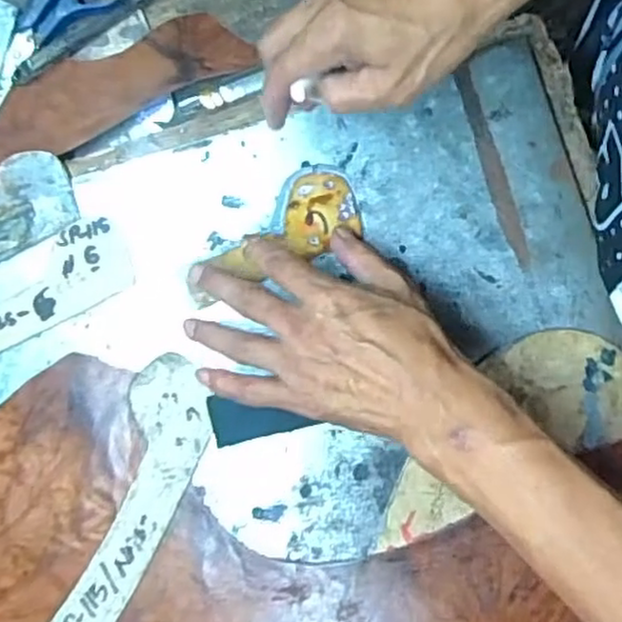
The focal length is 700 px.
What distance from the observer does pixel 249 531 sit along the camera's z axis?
0.446m

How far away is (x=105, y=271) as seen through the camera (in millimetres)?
464

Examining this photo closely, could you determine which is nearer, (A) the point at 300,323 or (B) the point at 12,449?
(A) the point at 300,323

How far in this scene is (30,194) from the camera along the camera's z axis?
1.531ft

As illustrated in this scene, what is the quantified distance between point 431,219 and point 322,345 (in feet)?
0.408

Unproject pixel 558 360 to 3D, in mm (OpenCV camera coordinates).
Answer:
(155, 31, 428)

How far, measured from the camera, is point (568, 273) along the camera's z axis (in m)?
0.428

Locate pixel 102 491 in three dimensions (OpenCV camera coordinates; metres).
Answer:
(-0.126, 0.108, 0.453)

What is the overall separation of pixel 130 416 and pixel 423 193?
231mm

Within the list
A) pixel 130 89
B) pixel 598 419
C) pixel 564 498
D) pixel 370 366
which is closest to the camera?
pixel 564 498

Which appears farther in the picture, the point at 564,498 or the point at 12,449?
the point at 12,449

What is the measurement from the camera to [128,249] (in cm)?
46.5

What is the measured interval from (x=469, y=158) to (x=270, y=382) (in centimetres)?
19.0

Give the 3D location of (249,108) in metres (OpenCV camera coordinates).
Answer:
(-0.041, -0.136, 0.458)

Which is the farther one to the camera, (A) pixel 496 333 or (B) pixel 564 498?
(A) pixel 496 333

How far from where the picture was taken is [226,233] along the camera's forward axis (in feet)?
1.496

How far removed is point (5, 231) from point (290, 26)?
23.4cm

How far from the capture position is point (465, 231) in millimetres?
438

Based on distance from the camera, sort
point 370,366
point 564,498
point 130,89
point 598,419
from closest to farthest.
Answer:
point 564,498 < point 370,366 < point 598,419 < point 130,89

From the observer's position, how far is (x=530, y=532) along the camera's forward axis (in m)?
0.324

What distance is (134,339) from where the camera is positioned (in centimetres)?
45.9

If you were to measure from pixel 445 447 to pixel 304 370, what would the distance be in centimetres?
8.6

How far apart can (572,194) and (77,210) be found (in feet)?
1.052
